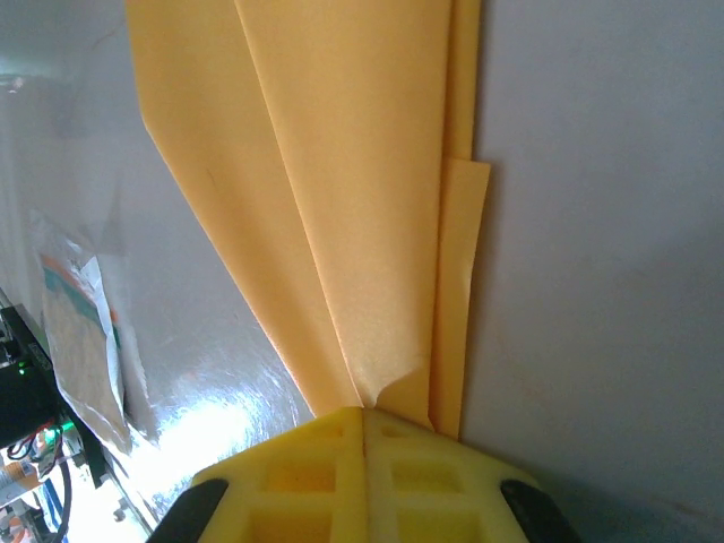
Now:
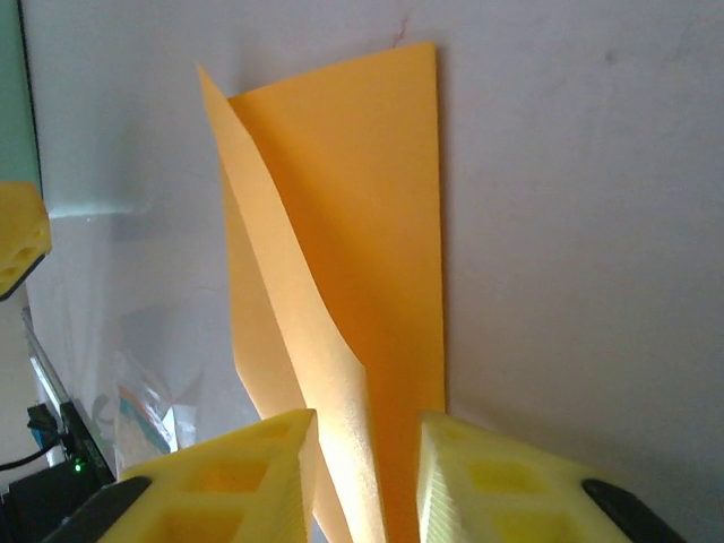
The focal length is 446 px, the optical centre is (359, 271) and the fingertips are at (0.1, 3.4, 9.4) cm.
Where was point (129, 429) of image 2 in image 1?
[58, 305]
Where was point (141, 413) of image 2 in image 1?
[68, 281]
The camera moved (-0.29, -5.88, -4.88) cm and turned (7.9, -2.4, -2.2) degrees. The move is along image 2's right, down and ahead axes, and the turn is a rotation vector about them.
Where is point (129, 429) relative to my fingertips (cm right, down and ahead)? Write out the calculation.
Same point in image 1: (58, 305)
Lens distortion: small
Without the rotation = (58, 305) rotated by (-7.9, 2.4, 2.2) degrees = (77, 355)
Disparity in y = 355 − 429 = -74 px
Pixels from centre = 355 − 271 = 84 px
Depth = (focal length × move down − pixels from centre × move ahead) / disparity = (446 × (-5.88) − 84 × (-4.88)) / (-74) = (-2622.48 − (-409.92)) / (-74) = -2212.56 / (-74) = 29.9 cm
Right of the camera ≈ -15.6 cm
Down from the camera ≈ 10.7 cm
Offset = (right, down, depth) − fingertips = (-15.6, 10.7, 29.9) − (0.1, 3.4, 9.4) = (-15.7, 7.3, 20.5) cm
Would the fingertips close on that exact spot? no
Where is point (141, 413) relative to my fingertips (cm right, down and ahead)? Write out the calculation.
Same point in image 1: (68, 281)
Lens distortion: small
Without the rotation = (68, 281) rotated by (-7.9, 2.4, 2.2) degrees = (90, 331)
Disparity in y = 331 − 413 = -82 px
Pixels from centre = 331 − 271 = 60 px
Depth = (focal length × move down − pixels from centre × move ahead) / disparity = (446 × (-5.88) − 60 × (-4.88)) / (-82) = (-2622.48 − (-292.8)) / (-82) = -2329.68 / (-82) = 28.4 cm
Right of the camera = (x − centre x) × depth / focal length = (141 − 359) × 28.4 / 446 = -13.9 cm
Down from the camera = (y − centre y) × depth / focal length = (413 − 271) × 28.4 / 446 = 9.0 cm
Offset = (right, down, depth) − fingertips = (-13.9, 9.0, 28.4) − (0.1, 3.4, 9.4) = (-14.0, 5.6, 19.0) cm
Would the fingertips close on that exact spot? no
